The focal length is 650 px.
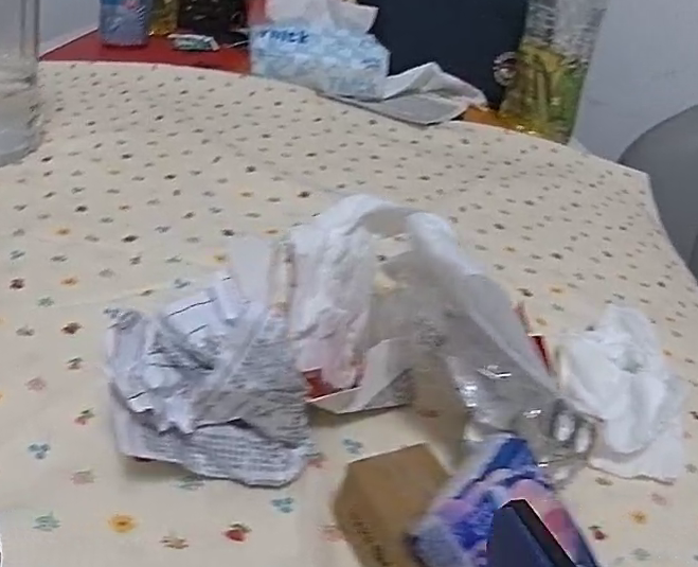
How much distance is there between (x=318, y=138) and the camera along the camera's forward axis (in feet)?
1.744

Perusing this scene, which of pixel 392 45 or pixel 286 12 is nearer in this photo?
pixel 286 12

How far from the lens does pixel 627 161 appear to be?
0.739 m

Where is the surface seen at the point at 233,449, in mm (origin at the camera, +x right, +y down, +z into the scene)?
(-38, 56, 212)

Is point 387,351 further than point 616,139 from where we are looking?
No

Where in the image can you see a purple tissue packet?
(483, 524)

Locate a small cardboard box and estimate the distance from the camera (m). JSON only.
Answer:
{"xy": [394, 518], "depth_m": 0.186}

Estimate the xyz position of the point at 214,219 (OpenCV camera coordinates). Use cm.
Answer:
(-7.8, -3.8, 37.6)

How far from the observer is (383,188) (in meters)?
0.472

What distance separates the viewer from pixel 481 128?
636 mm

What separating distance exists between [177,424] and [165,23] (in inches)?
30.32

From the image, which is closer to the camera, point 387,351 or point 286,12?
point 387,351

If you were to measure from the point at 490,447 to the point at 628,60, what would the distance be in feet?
3.530

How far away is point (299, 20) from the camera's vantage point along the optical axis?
63.9 centimetres

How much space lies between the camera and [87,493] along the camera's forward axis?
7.70 inches

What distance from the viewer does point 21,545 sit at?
17.1 cm

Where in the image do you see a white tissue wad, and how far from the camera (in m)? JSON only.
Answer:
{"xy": [627, 384], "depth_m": 0.294}

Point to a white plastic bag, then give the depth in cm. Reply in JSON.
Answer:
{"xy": [368, 280], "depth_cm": 25.3}

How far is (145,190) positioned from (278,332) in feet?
0.771

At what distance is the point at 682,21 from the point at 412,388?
1077mm

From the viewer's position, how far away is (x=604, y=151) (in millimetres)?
1143
